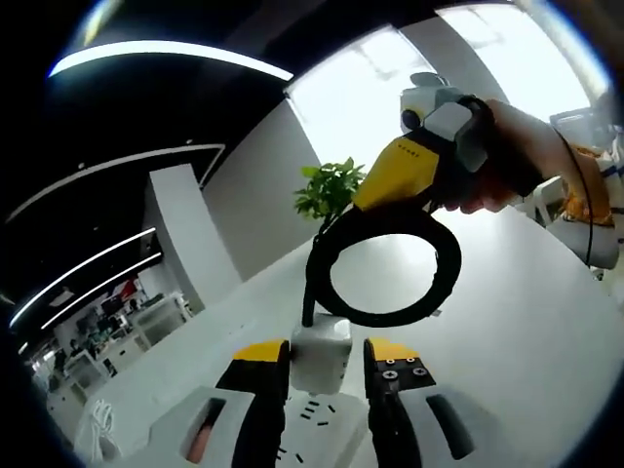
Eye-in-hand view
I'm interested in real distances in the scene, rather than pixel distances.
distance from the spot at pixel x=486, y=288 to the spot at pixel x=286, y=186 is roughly 105 inches
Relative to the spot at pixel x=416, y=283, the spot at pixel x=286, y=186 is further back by 93 inches.
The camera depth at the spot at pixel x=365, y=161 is 83 inches.
